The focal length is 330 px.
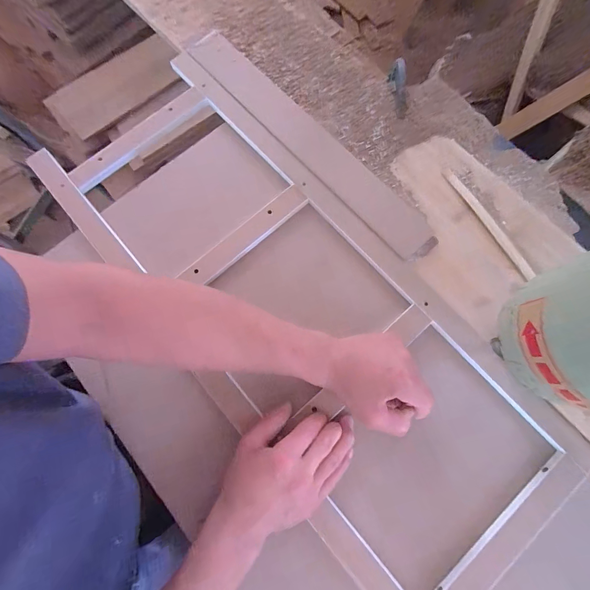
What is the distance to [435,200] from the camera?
458 millimetres

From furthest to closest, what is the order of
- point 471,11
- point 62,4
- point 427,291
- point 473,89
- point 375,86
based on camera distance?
point 471,11, point 473,89, point 62,4, point 375,86, point 427,291

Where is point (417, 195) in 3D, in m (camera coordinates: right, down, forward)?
(0.174, -0.141, 0.461)

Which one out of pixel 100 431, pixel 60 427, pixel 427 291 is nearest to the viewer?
pixel 60 427

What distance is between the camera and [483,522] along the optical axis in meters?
0.356

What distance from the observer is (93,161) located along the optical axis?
0.474 meters

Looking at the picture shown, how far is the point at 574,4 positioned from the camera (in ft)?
3.638

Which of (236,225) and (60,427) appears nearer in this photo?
(60,427)

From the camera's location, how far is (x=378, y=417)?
1.082 ft

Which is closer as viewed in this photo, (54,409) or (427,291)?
(54,409)

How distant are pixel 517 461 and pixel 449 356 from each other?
136 millimetres

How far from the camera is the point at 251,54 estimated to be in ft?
1.713

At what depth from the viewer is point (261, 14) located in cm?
53.9

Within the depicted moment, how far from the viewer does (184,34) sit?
21.49 inches

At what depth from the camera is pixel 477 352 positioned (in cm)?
39.9

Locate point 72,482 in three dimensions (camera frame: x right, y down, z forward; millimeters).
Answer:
(-178, 150, 261)

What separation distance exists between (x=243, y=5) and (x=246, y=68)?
0.446 ft

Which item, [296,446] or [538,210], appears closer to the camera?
[296,446]

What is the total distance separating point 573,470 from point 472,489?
0.372ft

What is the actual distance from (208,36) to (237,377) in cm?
54.0

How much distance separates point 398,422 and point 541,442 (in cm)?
19.5

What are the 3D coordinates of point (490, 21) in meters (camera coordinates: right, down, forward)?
(0.778, -1.090, 1.303)
